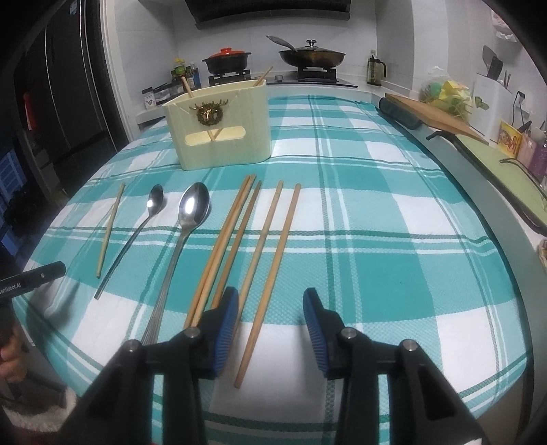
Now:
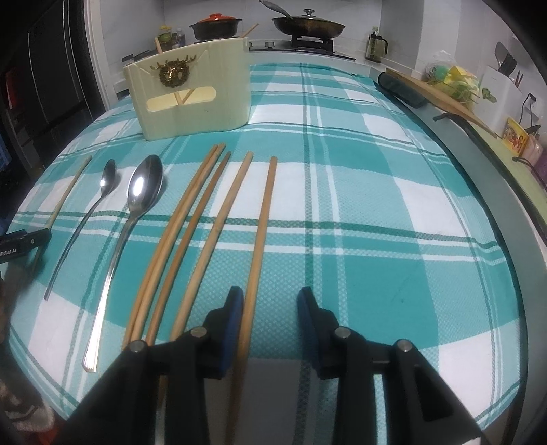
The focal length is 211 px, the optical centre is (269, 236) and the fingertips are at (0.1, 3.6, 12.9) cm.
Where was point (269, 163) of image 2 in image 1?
[293, 189]
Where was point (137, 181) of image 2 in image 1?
[187, 202]
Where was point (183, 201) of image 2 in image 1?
[229, 218]
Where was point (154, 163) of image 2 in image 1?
[201, 189]
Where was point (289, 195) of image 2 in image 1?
[311, 213]
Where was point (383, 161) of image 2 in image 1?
[383, 181]
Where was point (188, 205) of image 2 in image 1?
[233, 221]
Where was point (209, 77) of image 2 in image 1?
[240, 118]
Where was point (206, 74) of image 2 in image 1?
[237, 115]
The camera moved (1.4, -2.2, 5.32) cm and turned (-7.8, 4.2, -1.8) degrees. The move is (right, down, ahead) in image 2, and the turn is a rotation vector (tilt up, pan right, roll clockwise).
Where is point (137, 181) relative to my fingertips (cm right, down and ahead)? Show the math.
Same point in image 1: (187, 202)
Lens distortion: too large to triangulate
Estimated depth ≈ 16.5 cm
Right of the camera ≈ -12.5 cm
Down from the camera ≈ -5.2 cm
From the fingertips = (right, down, depth) - fingertips = (-12.5, -5.2, 16.5) - (0.1, 3.6, 12.9) = (-12.6, -8.8, 3.6) cm
Would the fingertips close on that exact spot? no
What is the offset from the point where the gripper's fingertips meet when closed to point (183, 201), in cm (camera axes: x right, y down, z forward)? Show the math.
Same point in image 1: (229, 218)
Lens distortion: too large to triangulate
Estimated depth ≈ 17.0 cm
Right of the camera ≈ -7.5 cm
Down from the camera ≈ -3.1 cm
From the fingertips = (right, down, depth) - fingertips = (-7.5, -3.1, 17.0) - (0.1, 3.6, 12.9) = (-7.6, -6.7, 4.1) cm
Would the fingertips close on that exact spot? no
